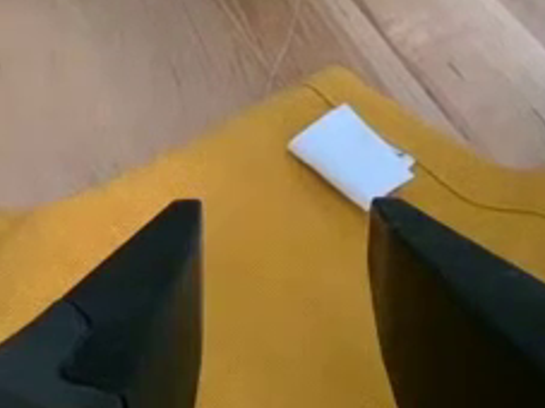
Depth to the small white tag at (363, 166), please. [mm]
187 mm or so.
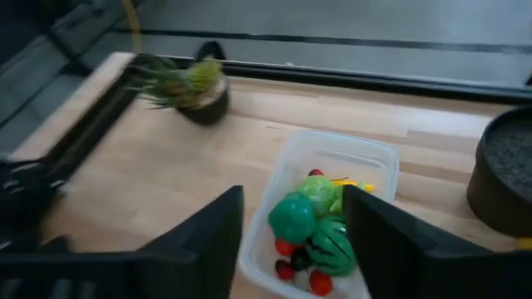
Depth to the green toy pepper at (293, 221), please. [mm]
269 mm or so.
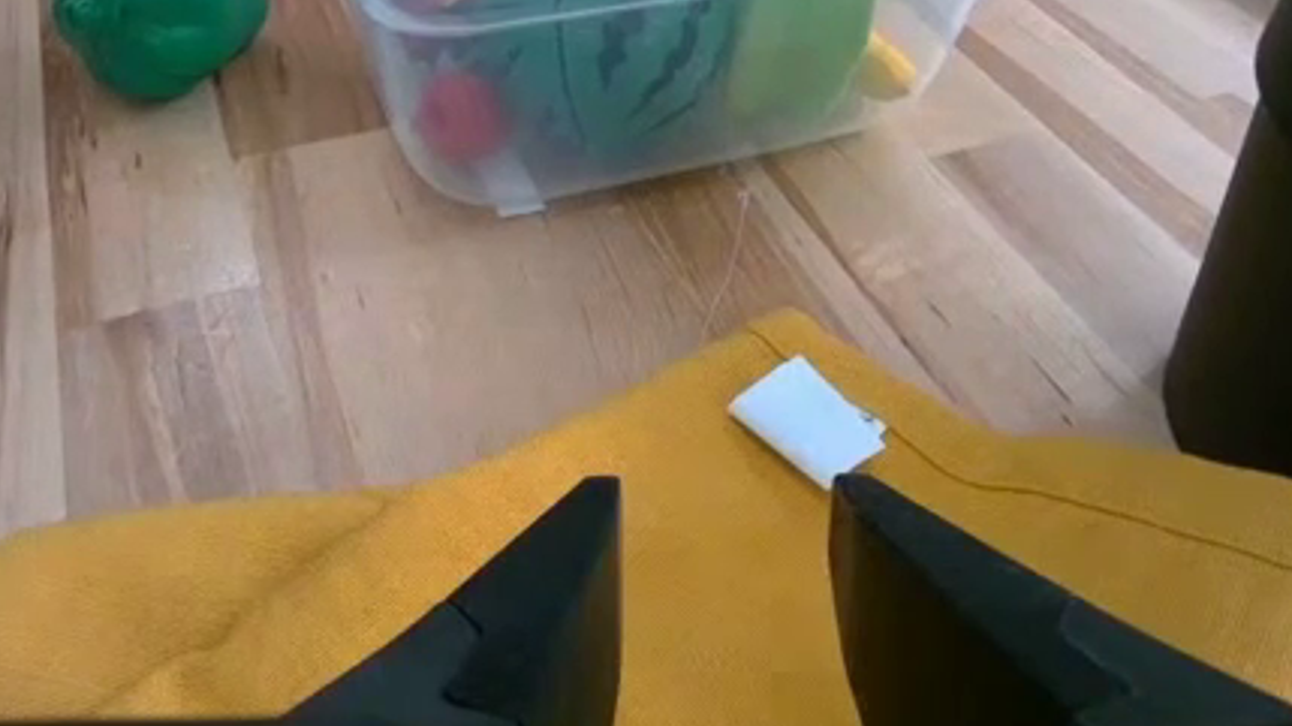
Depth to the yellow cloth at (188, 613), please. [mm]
156 mm or so.
